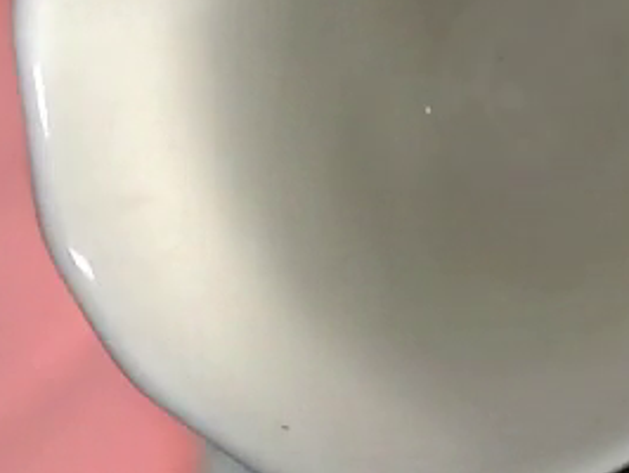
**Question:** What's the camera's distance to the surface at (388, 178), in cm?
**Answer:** 12.3 cm

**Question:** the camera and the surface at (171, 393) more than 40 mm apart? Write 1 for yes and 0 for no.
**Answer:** 1

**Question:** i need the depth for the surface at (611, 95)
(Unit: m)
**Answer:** 0.111 m

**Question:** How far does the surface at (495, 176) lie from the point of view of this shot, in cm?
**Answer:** 12.0 cm

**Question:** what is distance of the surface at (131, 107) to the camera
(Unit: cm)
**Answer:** 10.7 cm

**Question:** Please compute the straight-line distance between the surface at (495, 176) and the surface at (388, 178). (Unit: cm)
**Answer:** 1.4 cm

